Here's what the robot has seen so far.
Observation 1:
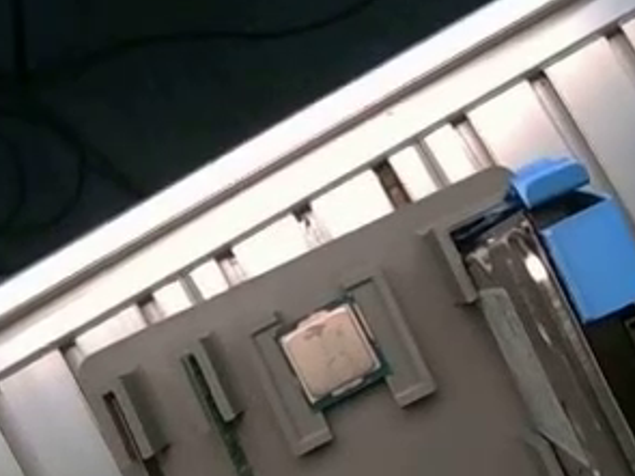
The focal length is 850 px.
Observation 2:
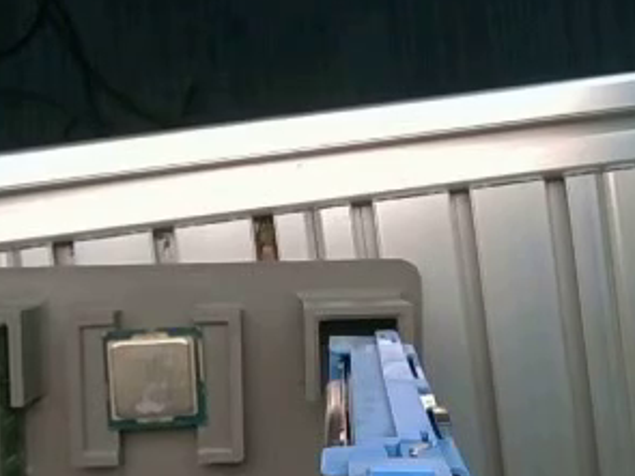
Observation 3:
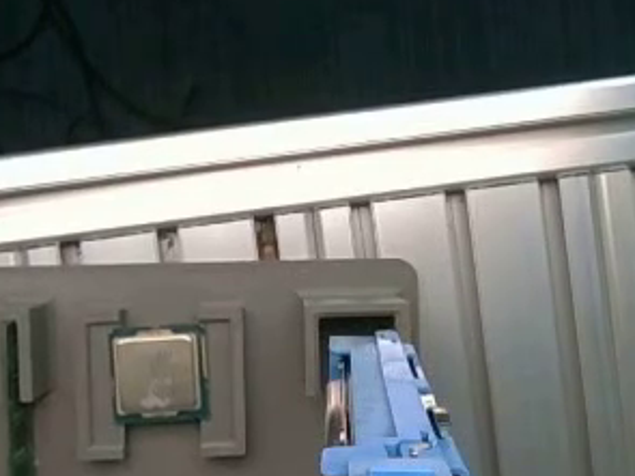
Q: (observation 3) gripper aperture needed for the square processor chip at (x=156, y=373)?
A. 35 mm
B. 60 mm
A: A
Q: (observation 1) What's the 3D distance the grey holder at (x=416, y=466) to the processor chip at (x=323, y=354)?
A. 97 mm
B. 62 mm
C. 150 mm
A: B
